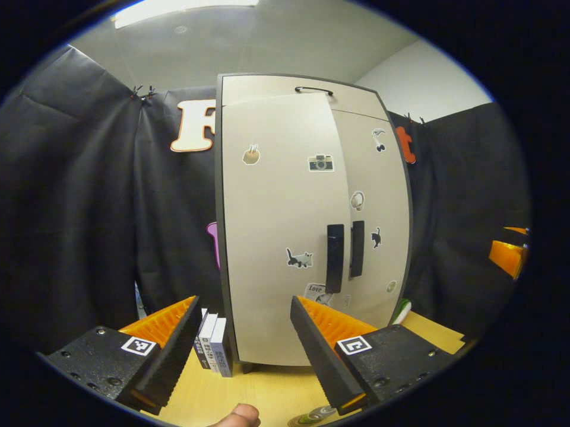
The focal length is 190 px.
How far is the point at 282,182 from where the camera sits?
14.37 inches

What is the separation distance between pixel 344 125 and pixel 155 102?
89.1 cm

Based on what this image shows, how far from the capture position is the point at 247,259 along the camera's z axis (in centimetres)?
36.8

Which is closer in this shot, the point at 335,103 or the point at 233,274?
the point at 233,274

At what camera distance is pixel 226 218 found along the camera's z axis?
371 millimetres

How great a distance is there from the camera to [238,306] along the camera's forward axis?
36.5 cm

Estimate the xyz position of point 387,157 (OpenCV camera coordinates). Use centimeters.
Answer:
(30.2, -17.8, 46.8)

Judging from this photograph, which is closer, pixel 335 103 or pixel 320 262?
pixel 320 262

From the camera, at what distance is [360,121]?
0.460 m

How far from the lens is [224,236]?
14.65 inches

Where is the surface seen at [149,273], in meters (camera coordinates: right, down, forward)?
(-0.533, 0.280, 0.588)

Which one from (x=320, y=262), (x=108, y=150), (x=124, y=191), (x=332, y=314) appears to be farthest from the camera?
(x=124, y=191)

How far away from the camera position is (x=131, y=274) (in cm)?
51.0

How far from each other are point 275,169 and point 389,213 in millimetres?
332

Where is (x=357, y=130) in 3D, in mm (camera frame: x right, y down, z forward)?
(212, -253, 452)

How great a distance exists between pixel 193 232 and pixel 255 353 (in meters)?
0.561

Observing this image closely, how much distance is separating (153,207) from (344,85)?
2.915ft

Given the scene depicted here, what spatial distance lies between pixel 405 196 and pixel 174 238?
2.751 ft

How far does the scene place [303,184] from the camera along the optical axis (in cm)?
35.9

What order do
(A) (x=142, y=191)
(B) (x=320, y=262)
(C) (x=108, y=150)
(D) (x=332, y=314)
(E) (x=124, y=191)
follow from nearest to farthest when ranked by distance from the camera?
(D) (x=332, y=314) < (B) (x=320, y=262) < (C) (x=108, y=150) < (E) (x=124, y=191) < (A) (x=142, y=191)

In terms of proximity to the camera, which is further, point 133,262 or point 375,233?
point 133,262

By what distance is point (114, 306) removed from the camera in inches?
14.41

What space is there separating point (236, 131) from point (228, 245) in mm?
284
